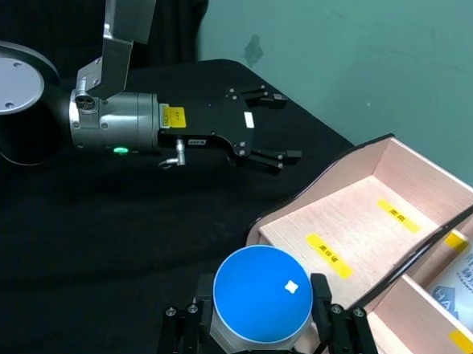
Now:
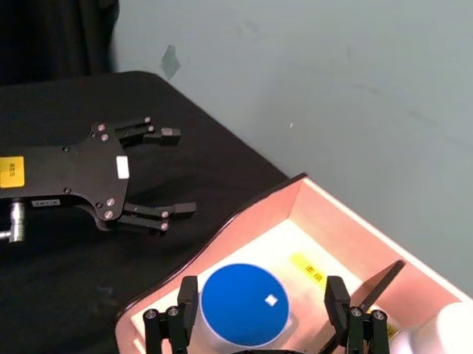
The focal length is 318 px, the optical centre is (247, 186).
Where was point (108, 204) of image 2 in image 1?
[240, 145]
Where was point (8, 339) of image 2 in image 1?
[156, 248]
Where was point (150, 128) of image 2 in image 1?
[265, 93]
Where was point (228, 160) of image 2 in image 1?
[308, 135]
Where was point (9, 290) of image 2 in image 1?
[150, 217]
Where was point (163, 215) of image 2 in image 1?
[279, 157]
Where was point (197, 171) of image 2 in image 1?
[282, 143]
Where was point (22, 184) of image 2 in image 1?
[184, 126]
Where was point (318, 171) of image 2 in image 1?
hidden
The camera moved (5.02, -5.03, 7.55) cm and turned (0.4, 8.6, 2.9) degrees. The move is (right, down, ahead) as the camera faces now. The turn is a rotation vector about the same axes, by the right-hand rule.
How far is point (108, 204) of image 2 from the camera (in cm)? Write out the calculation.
In image 1: (240, 145)
Lens distortion: small
With the camera's turn undone = (240, 145) rotated by (-0.4, -8.6, -2.9) degrees = (190, 148)
Parallax in x = 190 - 108 = 82 px
Pixels from centre = 190 - 247 = -57 px
Depth = (focal length × move right - pixels from centre × move ahead) / parallax = (318 × 5.02 - (-57) × 7.55) / 82 = (1596.36 - (-430.35)) / 82 = 2026.71 / 82 = 24.7 cm
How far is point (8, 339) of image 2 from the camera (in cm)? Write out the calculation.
In image 1: (156, 248)
Lens distortion: small
With the camera's turn undone = (156, 248) rotated by (-0.4, -8.6, -2.9) degrees = (105, 260)
Parallax in x = 105 - 8 = 97 px
Pixels from centre = 105 - 247 = -142 px
Depth = (focal length × move right - pixels from centre × move ahead) / parallax = (318 × 5.02 - (-142) × 7.55) / 97 = (1596.36 - (-1072.1)) / 97 = 2668.46 / 97 = 27.5 cm
